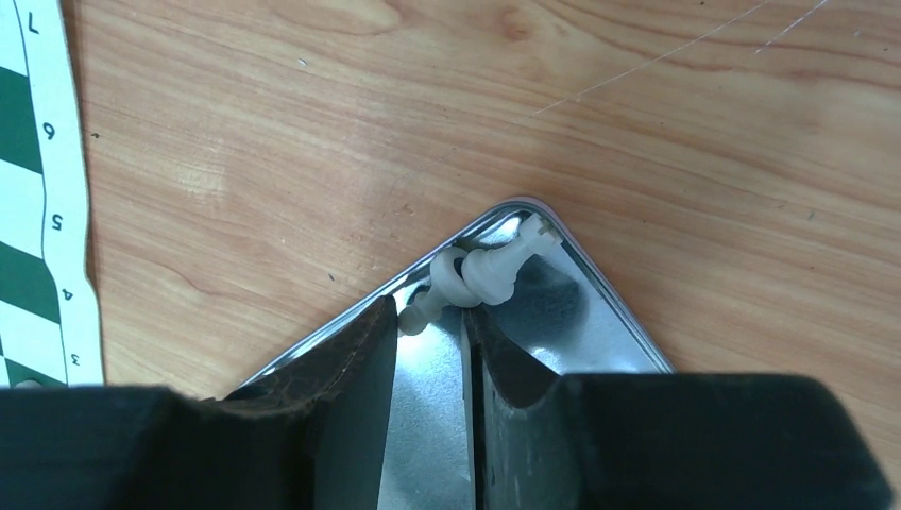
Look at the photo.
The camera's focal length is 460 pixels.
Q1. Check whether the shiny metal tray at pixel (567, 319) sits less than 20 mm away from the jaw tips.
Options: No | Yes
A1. No

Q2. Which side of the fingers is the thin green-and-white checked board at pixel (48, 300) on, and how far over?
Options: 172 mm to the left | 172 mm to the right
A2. 172 mm to the left

